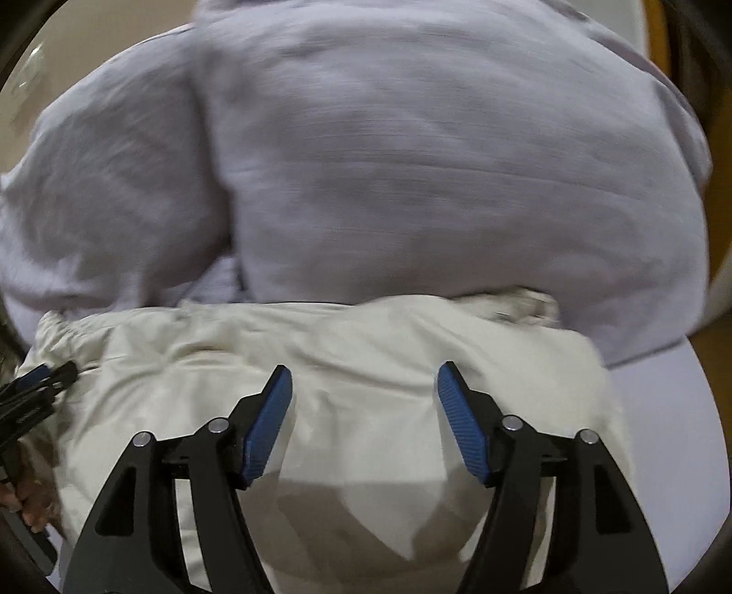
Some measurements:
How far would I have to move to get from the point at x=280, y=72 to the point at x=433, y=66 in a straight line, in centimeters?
10.6
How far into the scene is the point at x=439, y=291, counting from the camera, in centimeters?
21.3
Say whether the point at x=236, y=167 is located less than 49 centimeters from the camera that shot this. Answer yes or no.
yes
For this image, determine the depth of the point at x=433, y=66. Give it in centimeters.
13.2
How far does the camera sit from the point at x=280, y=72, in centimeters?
14.7
